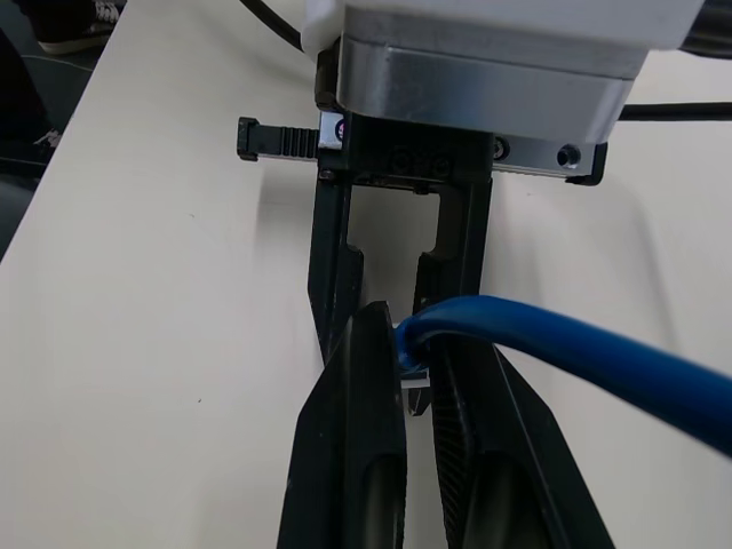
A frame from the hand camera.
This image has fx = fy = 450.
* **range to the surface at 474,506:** 64 mm.
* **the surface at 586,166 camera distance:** 117 mm.
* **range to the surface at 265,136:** 131 mm.
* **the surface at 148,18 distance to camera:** 196 mm.
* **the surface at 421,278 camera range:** 141 mm.
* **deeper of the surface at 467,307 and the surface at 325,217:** The surface at 325,217.
